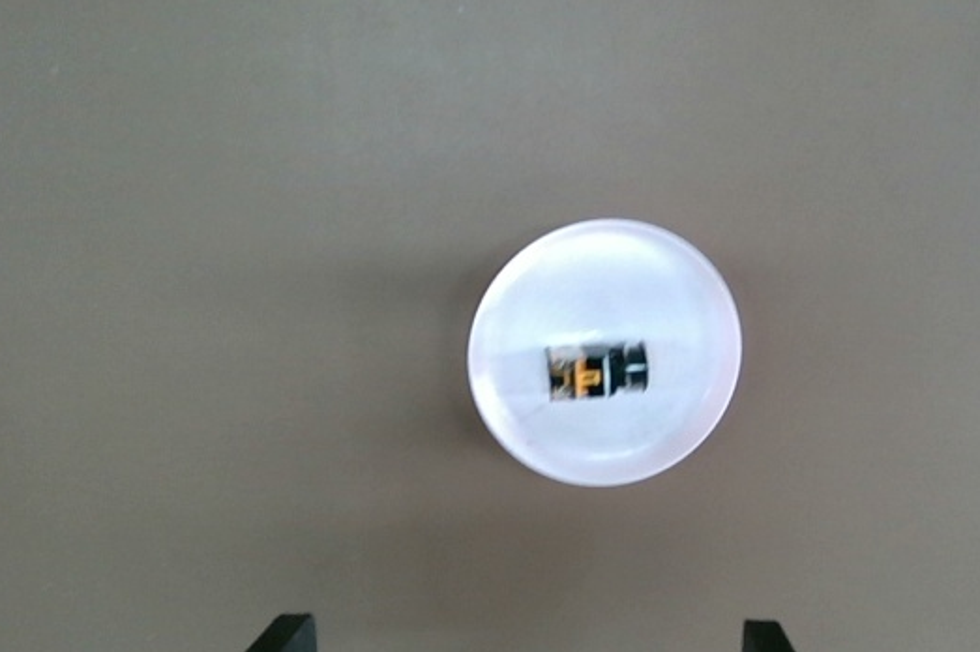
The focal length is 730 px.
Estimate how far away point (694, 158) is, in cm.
47.8
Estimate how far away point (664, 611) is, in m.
0.571
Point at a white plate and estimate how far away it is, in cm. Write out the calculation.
Pixel: (609, 281)
Endpoints: (469, 352), (739, 352)
Size in pixels = 739 - 469 = 270 px
True size ≈ 18.5 cm
Distance from the camera = focal length * true size / size in pixels = 730 * 18.5 / 270 = 50.0 cm
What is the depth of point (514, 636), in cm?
56.4
